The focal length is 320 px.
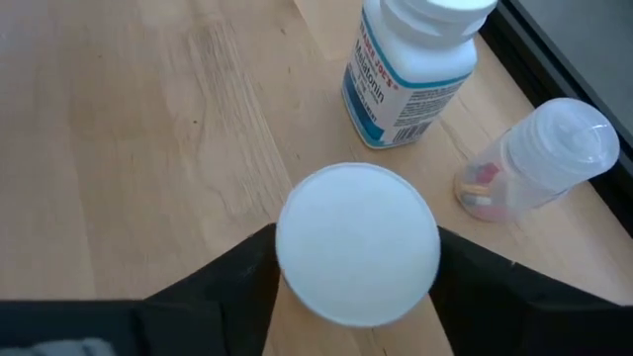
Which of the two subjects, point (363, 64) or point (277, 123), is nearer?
point (363, 64)

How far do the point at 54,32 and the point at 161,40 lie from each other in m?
0.059

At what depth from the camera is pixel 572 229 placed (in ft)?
0.545

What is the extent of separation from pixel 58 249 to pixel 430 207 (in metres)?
0.173

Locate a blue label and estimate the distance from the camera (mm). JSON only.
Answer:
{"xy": [386, 91], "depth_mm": 134}

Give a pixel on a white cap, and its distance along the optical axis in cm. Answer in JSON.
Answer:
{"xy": [358, 242], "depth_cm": 8.2}

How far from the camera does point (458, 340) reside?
0.080 m

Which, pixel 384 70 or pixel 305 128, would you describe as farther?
pixel 305 128

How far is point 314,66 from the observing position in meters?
0.191

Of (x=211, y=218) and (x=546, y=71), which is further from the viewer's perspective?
(x=546, y=71)

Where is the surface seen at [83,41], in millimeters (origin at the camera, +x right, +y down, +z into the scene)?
(-134, -80, 181)

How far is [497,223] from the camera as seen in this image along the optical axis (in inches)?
6.43

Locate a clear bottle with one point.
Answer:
(539, 157)

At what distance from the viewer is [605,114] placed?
0.574 ft

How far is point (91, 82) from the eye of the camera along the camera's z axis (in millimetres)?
171

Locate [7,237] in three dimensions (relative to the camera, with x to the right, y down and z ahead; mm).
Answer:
(-133, 25, 136)

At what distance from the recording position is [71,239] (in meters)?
0.138

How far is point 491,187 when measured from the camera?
15.0cm

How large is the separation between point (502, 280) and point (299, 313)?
93 millimetres

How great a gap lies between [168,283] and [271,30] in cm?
15.7
